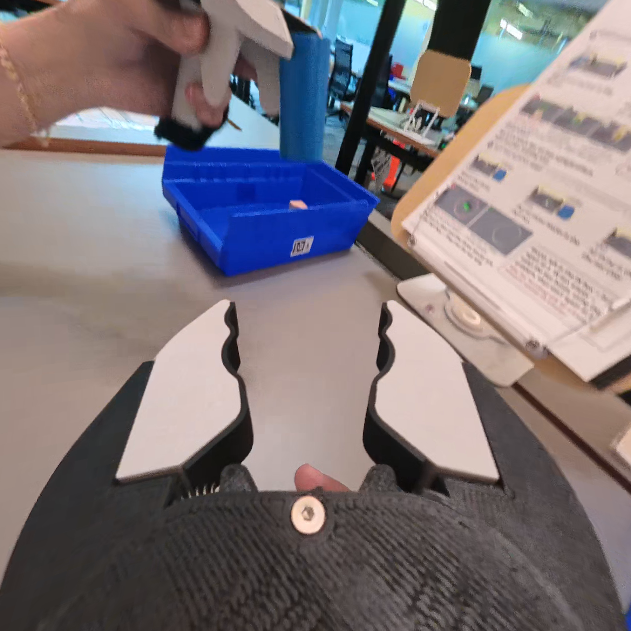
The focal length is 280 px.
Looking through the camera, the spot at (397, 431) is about 6.9 cm away.
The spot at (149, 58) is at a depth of 21.1 cm.
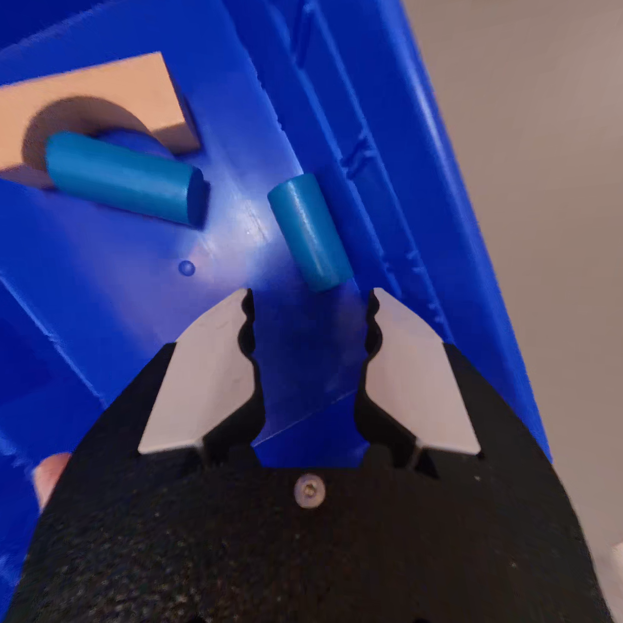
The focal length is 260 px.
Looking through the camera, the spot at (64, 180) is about 12.2 cm away.
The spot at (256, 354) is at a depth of 18.0 cm.
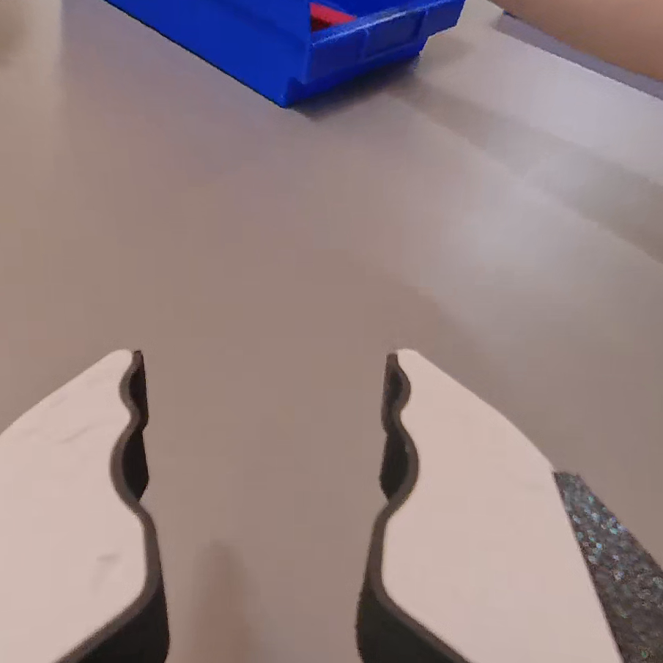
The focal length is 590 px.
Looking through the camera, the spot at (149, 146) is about 38.1 cm away.
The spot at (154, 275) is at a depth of 30.2 cm.
